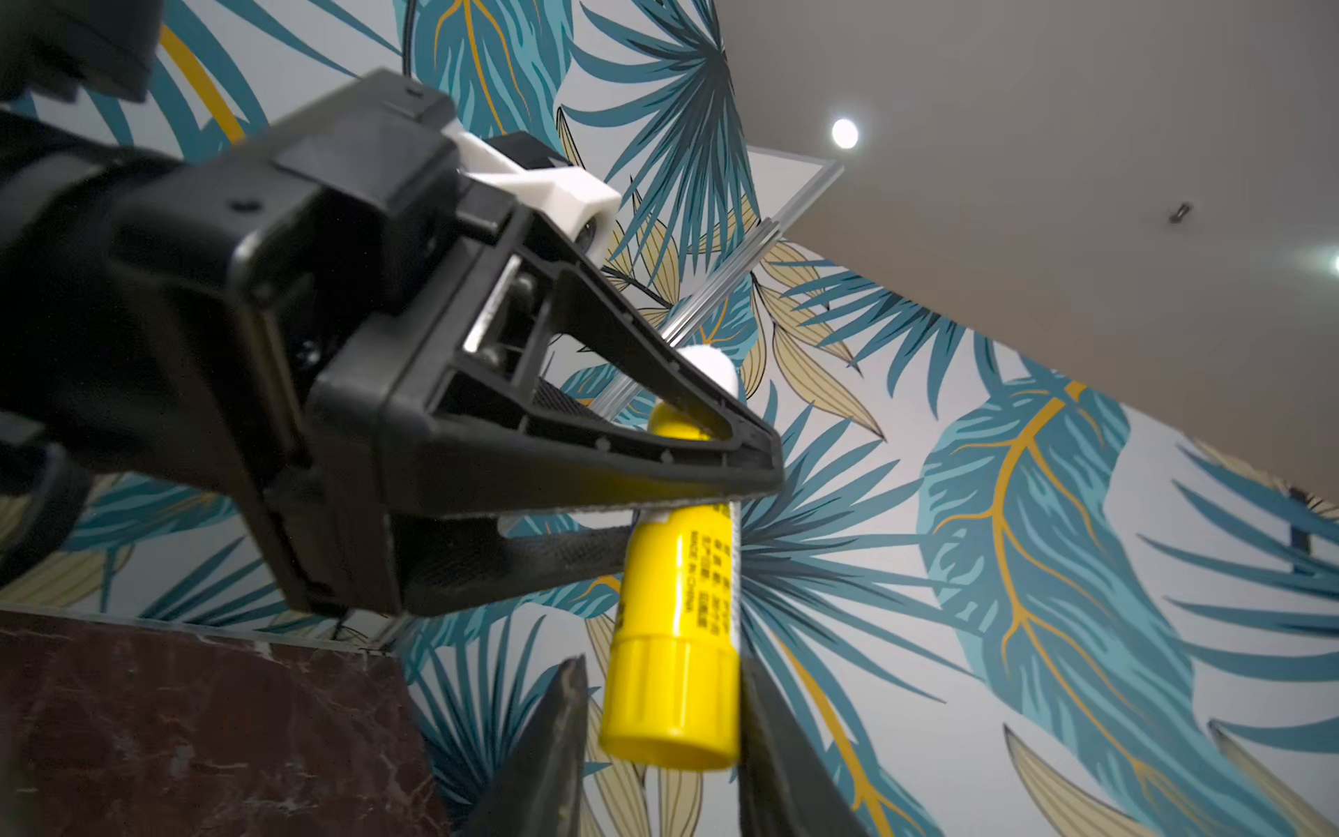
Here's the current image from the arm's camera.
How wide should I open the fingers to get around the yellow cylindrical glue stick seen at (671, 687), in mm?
Looks like 23mm.

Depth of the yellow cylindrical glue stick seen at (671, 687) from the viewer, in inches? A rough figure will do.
It's roughly 3in from the lens.

